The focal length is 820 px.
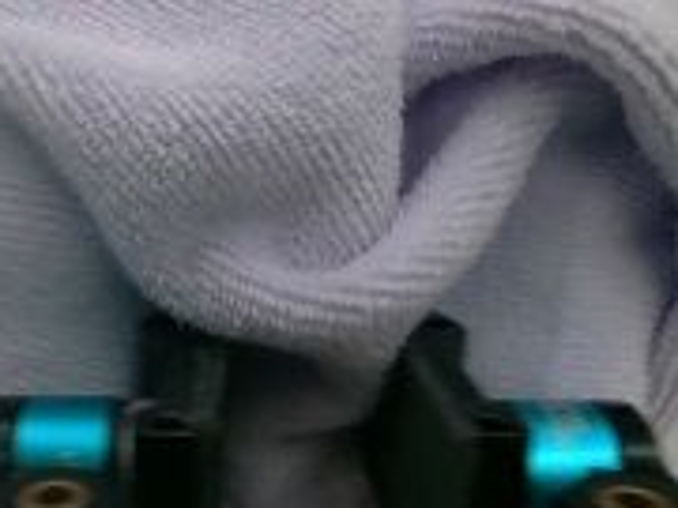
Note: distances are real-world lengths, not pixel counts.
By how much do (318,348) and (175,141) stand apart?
27mm

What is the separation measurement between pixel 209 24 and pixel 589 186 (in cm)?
4.6

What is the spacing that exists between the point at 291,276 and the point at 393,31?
0.027 metres

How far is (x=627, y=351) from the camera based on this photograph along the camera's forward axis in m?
0.099

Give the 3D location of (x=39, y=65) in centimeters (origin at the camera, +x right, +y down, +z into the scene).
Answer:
(-3.1, -1.9, 8.2)

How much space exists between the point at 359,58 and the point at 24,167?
0.037 m

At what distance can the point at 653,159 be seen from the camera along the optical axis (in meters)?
0.096

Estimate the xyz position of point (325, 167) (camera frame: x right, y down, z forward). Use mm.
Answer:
(-2, -9, 85)

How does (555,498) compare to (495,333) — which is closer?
(555,498)

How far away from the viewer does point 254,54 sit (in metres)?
0.085

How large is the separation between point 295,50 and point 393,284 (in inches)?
1.02

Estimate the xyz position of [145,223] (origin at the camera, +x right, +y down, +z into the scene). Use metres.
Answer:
(-0.020, -0.003, 0.084)

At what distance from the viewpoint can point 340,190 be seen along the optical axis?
0.087 m

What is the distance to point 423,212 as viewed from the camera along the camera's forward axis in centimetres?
9.0

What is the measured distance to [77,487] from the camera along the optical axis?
0.227 ft

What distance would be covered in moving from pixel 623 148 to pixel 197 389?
0.178 feet

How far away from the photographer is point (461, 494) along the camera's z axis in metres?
0.077

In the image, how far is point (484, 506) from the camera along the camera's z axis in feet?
0.254

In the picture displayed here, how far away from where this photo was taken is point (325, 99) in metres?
0.084
